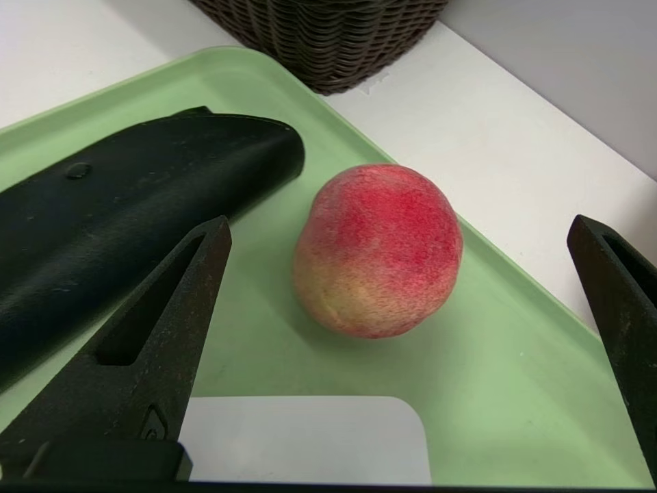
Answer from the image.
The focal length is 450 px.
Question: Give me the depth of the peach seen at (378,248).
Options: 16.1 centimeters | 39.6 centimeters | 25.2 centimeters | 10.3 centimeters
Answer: 16.1 centimeters

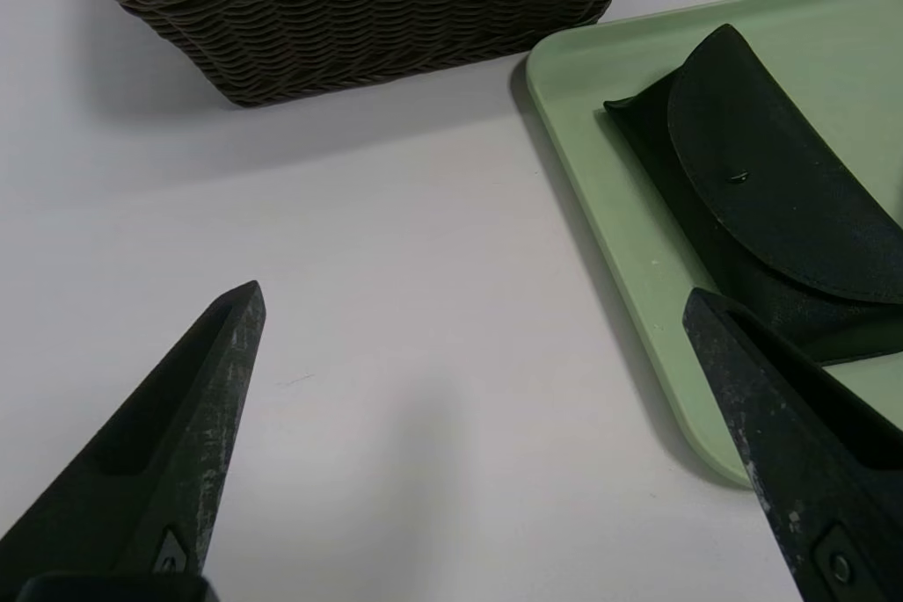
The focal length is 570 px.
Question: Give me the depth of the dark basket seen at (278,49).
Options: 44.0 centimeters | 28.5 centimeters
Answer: 28.5 centimeters

